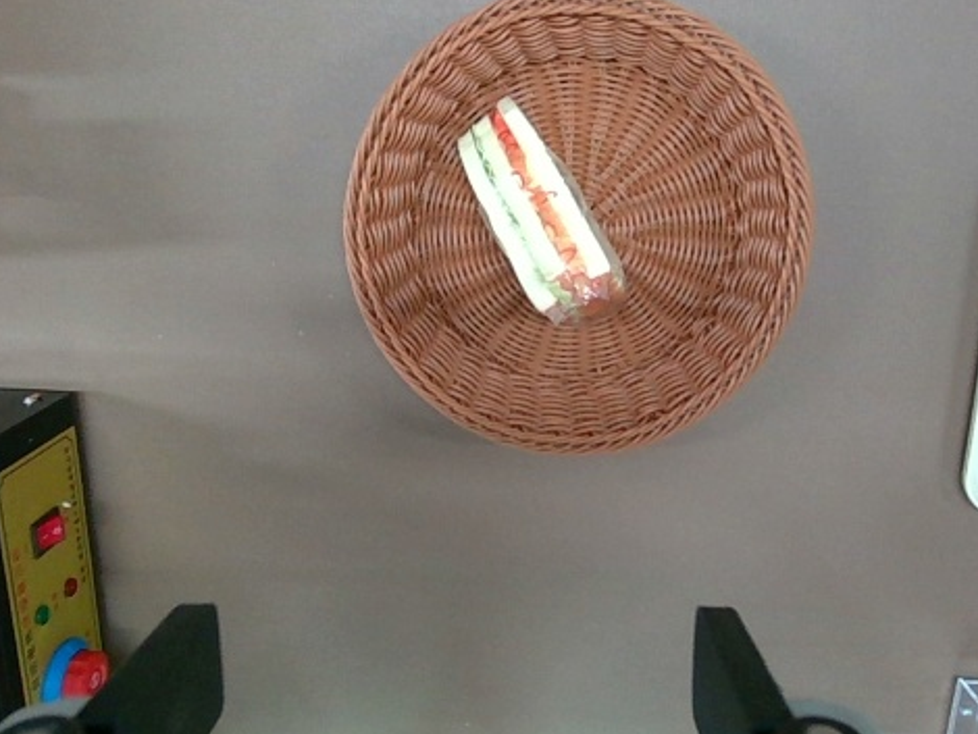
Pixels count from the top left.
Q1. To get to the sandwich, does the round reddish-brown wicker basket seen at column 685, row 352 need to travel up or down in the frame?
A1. up

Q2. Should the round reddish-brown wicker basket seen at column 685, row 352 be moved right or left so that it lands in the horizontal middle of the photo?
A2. left

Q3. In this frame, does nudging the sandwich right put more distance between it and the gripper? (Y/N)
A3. Y

